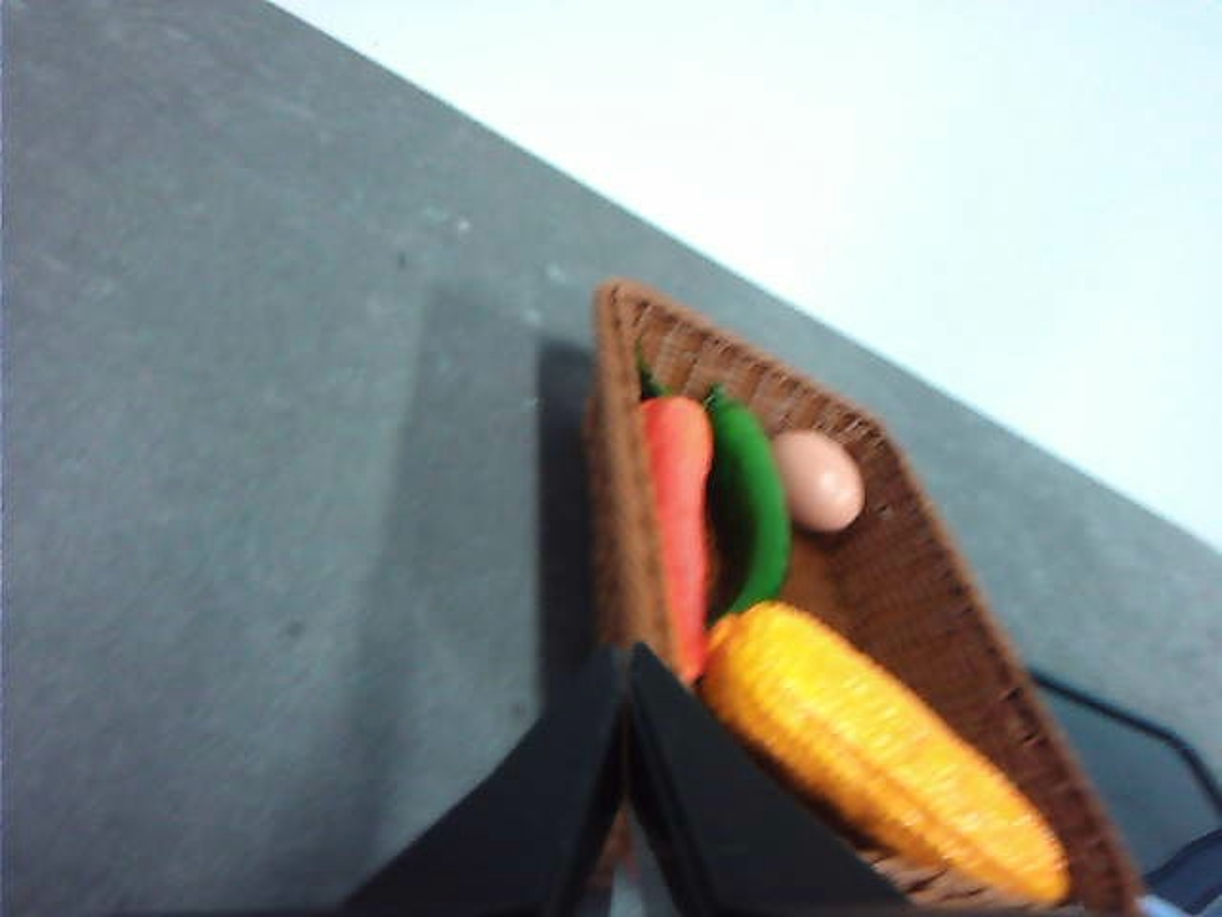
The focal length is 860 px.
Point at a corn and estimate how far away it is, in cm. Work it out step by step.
Location: (854, 740)
Endpoints: (844, 819), (929, 708)
Span in the image = √((929 - 844)² + (819 - 708)²) = 140 px
Physical span ≈ 4.8 cm
Distance = focal length · physical span / span in the image = 860 · 4.8 / 140 = 29.5 cm
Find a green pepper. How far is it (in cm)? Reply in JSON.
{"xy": [749, 491], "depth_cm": 38.6}
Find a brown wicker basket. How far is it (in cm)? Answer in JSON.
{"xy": [888, 581], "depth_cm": 42.2}
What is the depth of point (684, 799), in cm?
8.1
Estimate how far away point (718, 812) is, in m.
0.079
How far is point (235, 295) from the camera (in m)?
0.357
